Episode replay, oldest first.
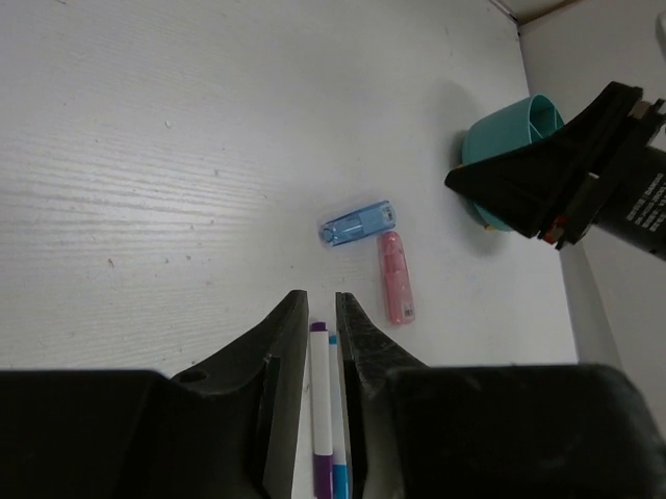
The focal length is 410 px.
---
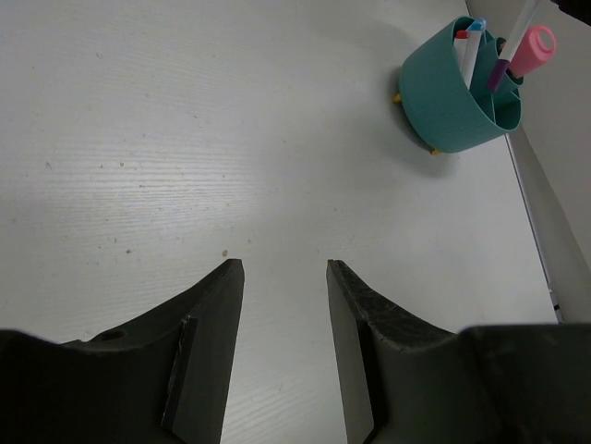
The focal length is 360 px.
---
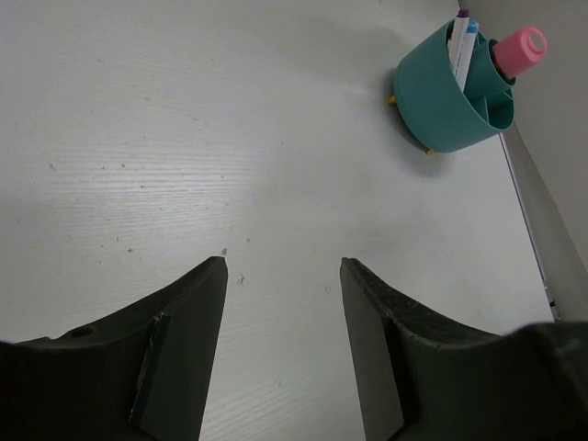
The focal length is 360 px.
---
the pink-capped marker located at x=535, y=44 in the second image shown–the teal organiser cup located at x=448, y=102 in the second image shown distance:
97mm.
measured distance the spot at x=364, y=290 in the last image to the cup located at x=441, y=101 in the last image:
375mm.
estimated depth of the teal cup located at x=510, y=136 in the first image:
428mm.
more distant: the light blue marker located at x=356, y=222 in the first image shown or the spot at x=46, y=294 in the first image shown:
The light blue marker located at x=356, y=222 in the first image shown.
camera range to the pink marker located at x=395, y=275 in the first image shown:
366mm.
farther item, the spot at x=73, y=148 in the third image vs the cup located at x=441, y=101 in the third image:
The cup located at x=441, y=101 in the third image.
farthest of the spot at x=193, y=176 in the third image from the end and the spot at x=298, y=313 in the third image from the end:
The spot at x=193, y=176 in the third image from the end.
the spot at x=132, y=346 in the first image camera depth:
220mm.
